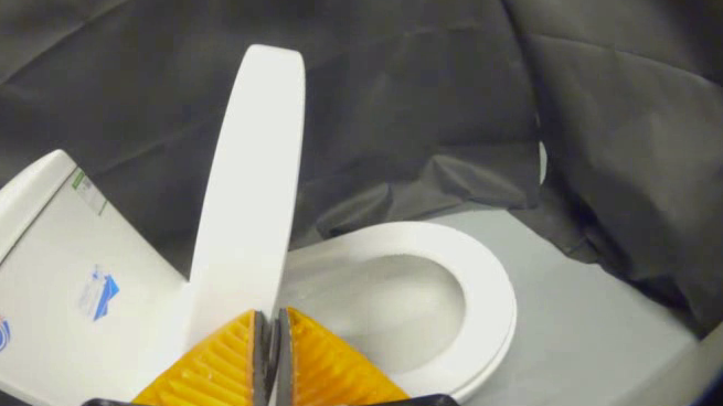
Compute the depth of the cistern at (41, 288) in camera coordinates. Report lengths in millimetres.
253 mm.
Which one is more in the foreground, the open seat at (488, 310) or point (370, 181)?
The open seat at (488, 310).
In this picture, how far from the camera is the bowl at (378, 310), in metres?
0.547 m.
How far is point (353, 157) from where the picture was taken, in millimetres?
1066 mm.
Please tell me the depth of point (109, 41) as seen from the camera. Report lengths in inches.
23.2 in.
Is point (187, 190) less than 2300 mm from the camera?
Yes.
